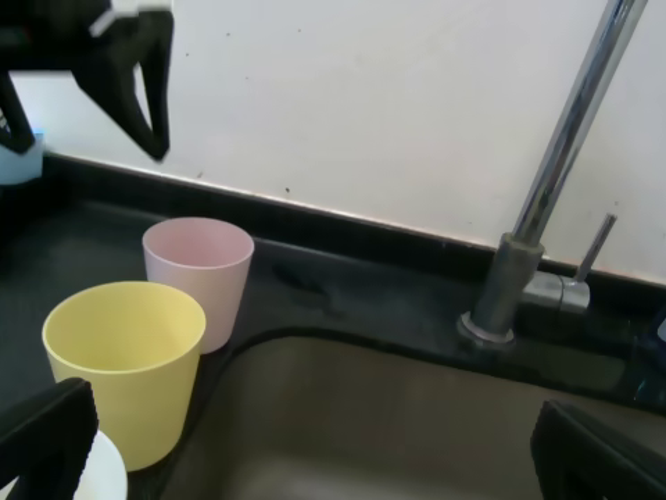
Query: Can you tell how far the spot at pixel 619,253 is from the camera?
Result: 52.3 cm.
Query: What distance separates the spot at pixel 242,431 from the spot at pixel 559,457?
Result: 24.5 cm.
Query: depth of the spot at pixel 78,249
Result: 41.9 cm.
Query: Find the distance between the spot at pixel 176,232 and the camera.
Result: 33.2 cm.
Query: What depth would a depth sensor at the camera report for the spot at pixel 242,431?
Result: 29.6 cm.
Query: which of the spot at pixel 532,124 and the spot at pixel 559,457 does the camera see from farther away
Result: The spot at pixel 532,124.
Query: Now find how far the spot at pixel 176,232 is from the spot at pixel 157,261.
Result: 4.6 cm.
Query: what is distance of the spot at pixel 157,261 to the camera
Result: 29.0 cm.
